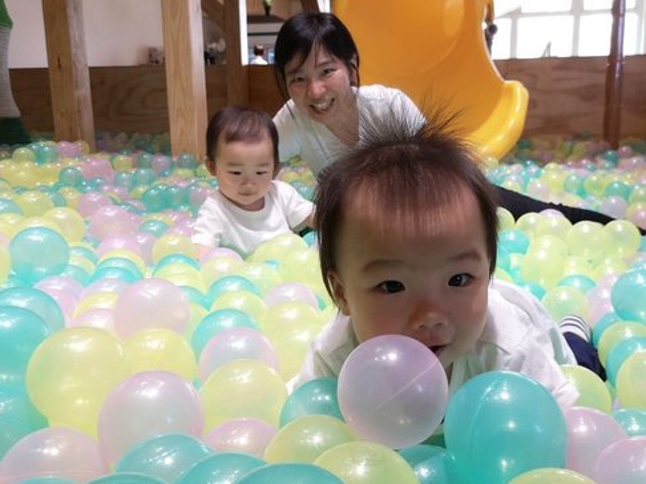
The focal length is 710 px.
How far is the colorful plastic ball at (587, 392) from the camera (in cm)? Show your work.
Edge pixels: (562, 367), (611, 411)
Physical size ≈ 8.2 cm
Apparent size = √((611 − 562)² + (411 − 367)²) = 66 px
Distance from the camera = focal length × physical size / apparent size = 710 × 8.2 / 66 = 88.2 cm
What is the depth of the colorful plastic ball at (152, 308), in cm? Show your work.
Edge pixels: (113, 308), (190, 308)
Physical size ≈ 11.8 cm
Apparent size = 190 − 113 = 77 px
Distance from the camera = focal length × physical size / apparent size = 710 × 11.8 / 77 = 108.8 cm
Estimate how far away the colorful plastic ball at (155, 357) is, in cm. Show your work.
Edge pixels: (123, 347), (195, 357)
Physical size ≈ 9.8 cm
Apparent size = √((195 − 123)² + (357 − 347)²) = 73 px
Distance from the camera = focal length × physical size / apparent size = 710 × 9.8 / 73 = 95.3 cm
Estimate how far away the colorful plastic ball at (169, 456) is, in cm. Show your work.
Edge pixels: (115, 471), (210, 451)
Physical size ≈ 8.9 cm
Apparent size = √((210 − 115)² + (471 − 451)²) = 97 px
Distance from the camera = focal length × physical size / apparent size = 710 × 8.9 / 97 = 65.1 cm
